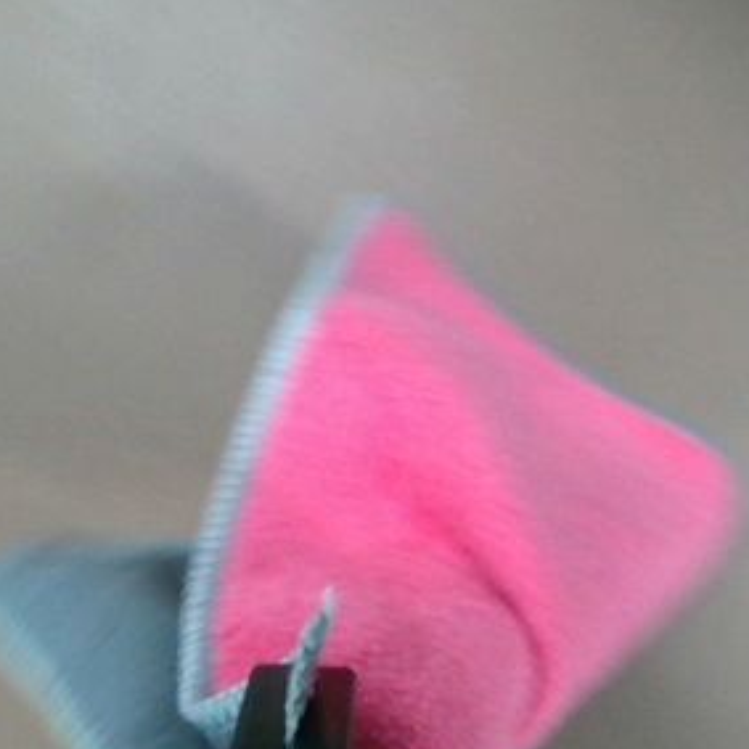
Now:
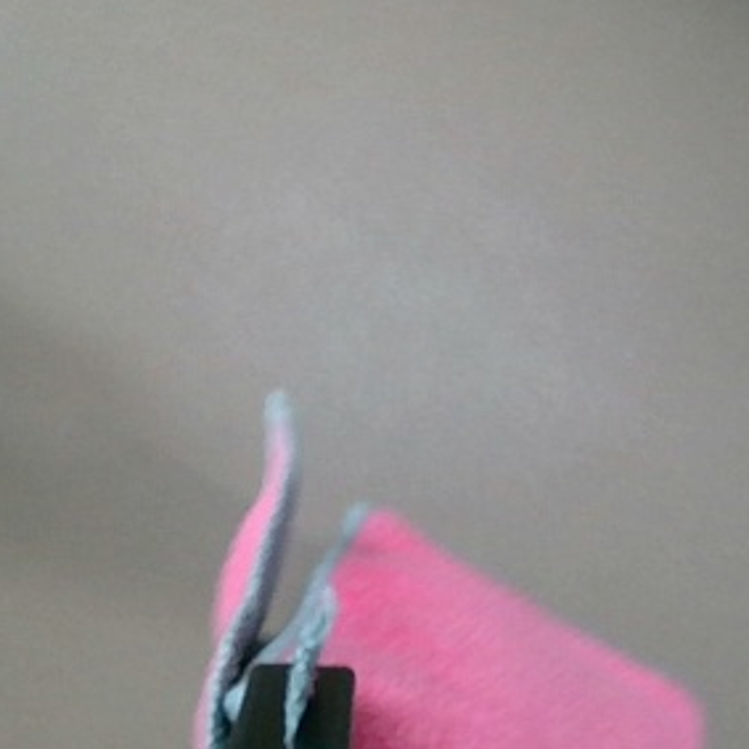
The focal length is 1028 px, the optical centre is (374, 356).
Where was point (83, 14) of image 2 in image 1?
out of view
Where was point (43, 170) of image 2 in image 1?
out of view
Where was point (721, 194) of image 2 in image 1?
out of view
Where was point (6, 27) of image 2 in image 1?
out of view
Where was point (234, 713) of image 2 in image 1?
on the gripper
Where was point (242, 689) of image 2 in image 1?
on the gripper
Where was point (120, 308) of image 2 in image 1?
out of view
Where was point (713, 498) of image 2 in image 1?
out of view
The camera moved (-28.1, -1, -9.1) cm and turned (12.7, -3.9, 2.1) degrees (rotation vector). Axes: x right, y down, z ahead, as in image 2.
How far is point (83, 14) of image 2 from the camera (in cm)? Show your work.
Same point in image 1: out of view, so can't triangulate
Estimated depth ≈ 55.7 cm
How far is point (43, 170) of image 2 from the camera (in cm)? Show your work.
Same point in image 1: out of view, so can't triangulate
Estimated depth ≈ 54.3 cm
